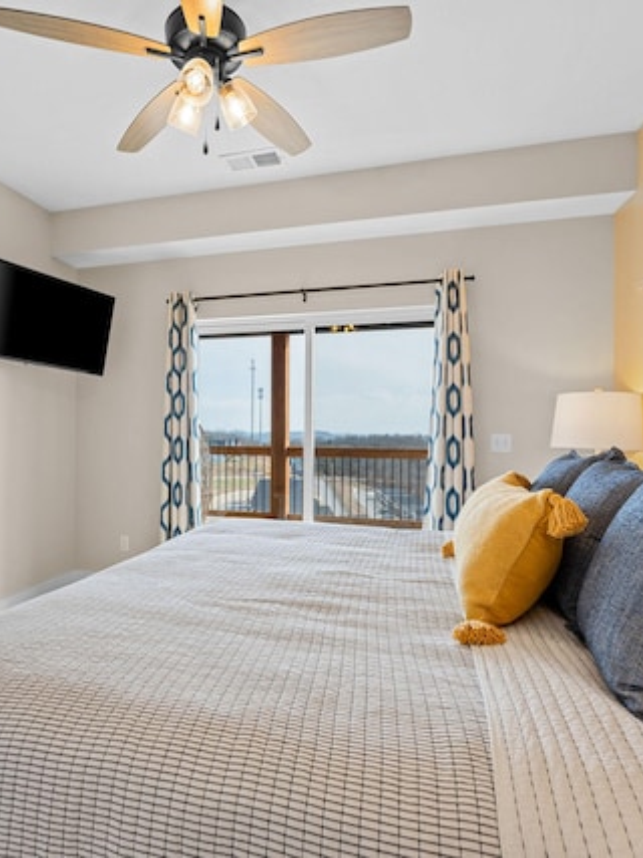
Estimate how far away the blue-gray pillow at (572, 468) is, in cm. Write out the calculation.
Opposite edges: (530, 487), (625, 457)
Actual size ≈ 32.6 cm
Size in the image = √((625 − 530)² + (487 − 457)²) = 100 px
Focal length ≈ 570 px
Depth = focal length × actual size / size in the image = 570 × 32.6 / 100 = 185.8 cm
